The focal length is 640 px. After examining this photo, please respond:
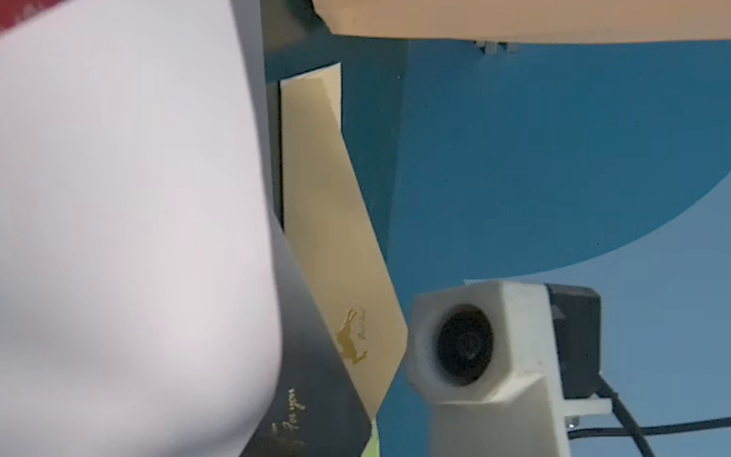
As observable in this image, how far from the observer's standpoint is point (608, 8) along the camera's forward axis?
28.1cm

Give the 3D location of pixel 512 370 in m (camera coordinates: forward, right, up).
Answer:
(0.178, 0.035, -0.035)

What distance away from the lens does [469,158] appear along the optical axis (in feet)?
2.342

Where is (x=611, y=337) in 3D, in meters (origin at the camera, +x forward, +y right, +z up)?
(0.675, 0.211, -0.101)

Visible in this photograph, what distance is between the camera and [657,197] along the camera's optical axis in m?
0.693

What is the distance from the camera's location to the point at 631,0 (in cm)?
27.8

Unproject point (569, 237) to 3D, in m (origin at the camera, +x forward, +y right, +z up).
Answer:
(0.694, 0.173, -0.016)

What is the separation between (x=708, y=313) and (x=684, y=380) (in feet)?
0.185

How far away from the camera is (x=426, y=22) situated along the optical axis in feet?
0.985

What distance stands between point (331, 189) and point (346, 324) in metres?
0.057

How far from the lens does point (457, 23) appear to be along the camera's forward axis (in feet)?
0.979

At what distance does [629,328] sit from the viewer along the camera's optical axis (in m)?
0.675

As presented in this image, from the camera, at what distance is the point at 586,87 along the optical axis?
714mm

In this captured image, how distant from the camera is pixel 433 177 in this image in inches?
28.07

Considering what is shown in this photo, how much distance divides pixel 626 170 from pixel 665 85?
69 millimetres
